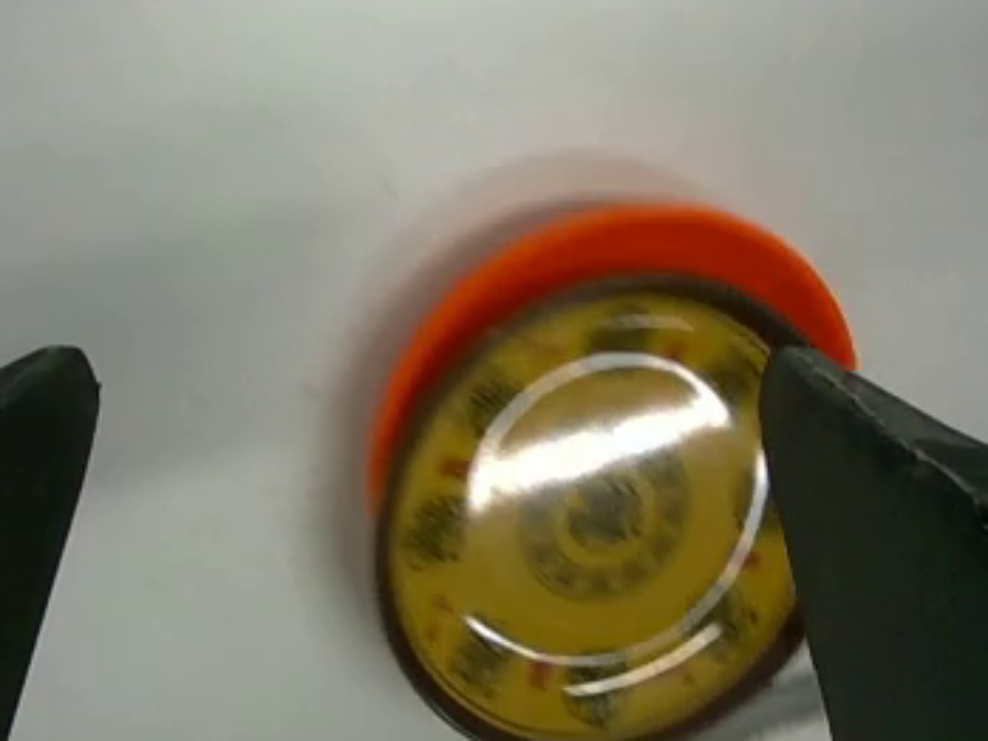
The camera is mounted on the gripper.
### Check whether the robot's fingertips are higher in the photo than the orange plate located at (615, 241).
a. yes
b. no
b. no

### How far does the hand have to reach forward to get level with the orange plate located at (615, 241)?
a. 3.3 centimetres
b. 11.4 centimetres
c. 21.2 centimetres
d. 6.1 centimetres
b. 11.4 centimetres

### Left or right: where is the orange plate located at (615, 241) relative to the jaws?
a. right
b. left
a. right

